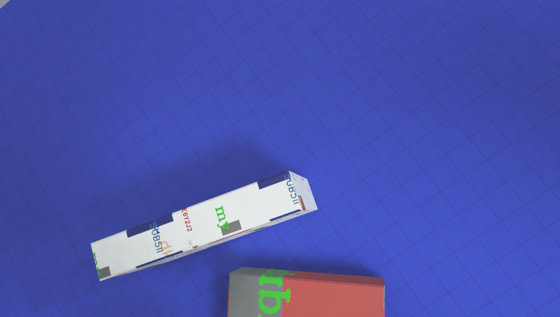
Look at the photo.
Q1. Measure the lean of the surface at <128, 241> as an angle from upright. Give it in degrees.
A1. 90

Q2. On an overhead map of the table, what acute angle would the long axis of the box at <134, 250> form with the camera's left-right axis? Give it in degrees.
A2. 19

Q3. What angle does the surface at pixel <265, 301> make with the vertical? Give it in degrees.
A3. 90

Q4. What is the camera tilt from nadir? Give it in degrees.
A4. 14

